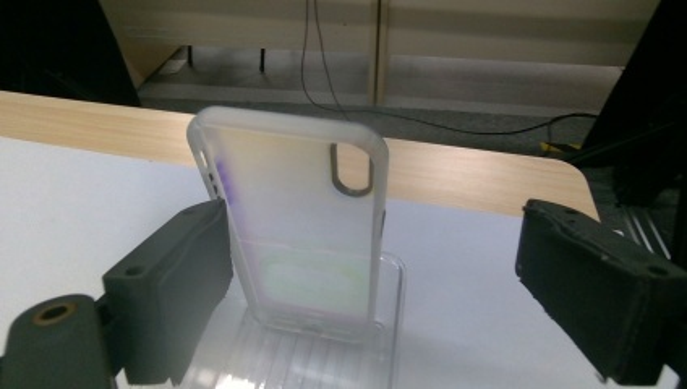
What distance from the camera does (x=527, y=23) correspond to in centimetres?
118.9

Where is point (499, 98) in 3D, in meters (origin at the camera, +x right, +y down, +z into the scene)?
(0.711, -0.434, 1.588)

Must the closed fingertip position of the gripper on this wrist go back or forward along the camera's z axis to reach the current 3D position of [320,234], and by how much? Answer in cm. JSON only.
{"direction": "forward", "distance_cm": 4.9}

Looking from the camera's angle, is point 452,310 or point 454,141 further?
point 454,141

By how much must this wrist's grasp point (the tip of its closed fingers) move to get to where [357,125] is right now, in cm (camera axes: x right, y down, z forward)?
(-0.4, -2.9, 0.4)

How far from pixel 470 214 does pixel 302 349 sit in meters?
0.162

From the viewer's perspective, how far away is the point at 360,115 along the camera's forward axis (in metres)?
1.563

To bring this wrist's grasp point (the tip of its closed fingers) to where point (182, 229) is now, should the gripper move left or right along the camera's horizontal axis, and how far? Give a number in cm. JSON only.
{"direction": "left", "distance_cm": 4.6}

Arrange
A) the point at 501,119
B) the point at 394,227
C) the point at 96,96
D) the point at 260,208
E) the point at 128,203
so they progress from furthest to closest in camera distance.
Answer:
the point at 501,119, the point at 96,96, the point at 128,203, the point at 394,227, the point at 260,208

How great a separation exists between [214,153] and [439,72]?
1790mm

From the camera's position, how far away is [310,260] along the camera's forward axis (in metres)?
0.177

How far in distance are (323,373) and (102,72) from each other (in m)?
1.404

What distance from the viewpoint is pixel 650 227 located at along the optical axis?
109.4 cm

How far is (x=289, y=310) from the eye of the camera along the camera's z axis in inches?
8.51

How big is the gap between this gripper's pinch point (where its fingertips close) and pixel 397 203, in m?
0.179

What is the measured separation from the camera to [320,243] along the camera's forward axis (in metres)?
0.166

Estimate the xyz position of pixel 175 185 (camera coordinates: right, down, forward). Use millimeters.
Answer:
(-146, -7, 307)

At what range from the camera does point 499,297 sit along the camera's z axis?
23.1cm

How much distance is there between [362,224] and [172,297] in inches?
3.64

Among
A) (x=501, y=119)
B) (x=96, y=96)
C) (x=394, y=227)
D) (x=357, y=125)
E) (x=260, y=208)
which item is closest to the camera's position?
(x=357, y=125)

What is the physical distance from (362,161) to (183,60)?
1.951m

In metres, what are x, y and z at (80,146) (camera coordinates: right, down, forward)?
(-0.289, -0.052, 0.384)

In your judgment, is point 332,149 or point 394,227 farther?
point 394,227

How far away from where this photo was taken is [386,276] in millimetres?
243

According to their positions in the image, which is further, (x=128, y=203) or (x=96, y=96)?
(x=96, y=96)

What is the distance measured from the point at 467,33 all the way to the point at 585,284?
1366mm

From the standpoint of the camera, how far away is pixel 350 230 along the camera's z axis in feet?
0.510
